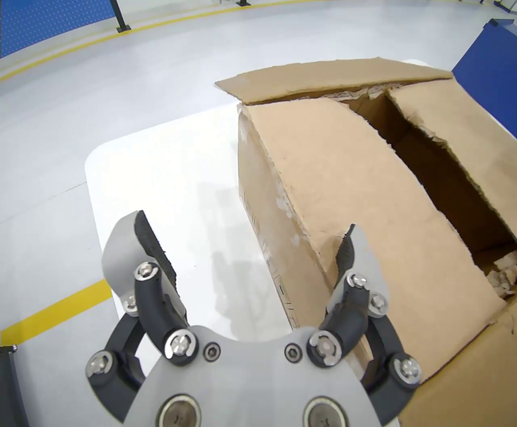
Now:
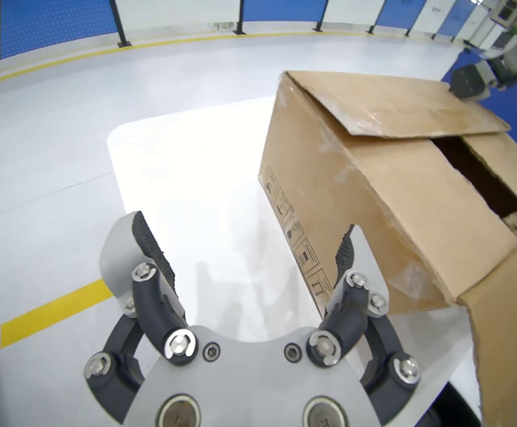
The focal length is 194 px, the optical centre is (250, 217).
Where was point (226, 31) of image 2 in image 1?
[229, 3]
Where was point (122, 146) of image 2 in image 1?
[98, 170]
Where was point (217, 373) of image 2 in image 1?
on the gripper
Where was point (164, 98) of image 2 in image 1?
[165, 86]
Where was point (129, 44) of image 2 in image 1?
[128, 28]
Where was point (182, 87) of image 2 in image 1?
[183, 72]
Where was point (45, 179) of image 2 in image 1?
[54, 179]
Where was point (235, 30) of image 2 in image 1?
[238, 2]
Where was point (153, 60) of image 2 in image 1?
[153, 44]
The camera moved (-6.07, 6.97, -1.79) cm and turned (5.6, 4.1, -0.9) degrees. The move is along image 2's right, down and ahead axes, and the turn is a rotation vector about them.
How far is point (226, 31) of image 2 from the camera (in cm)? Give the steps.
Match in image 1: (229, 3)
Lens distortion: too large to triangulate
Depth by eye ≈ 233.8 cm
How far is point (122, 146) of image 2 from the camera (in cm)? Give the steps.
Match in image 1: (98, 170)
Lens distortion: too large to triangulate
Depth by eye ≈ 32.4 cm
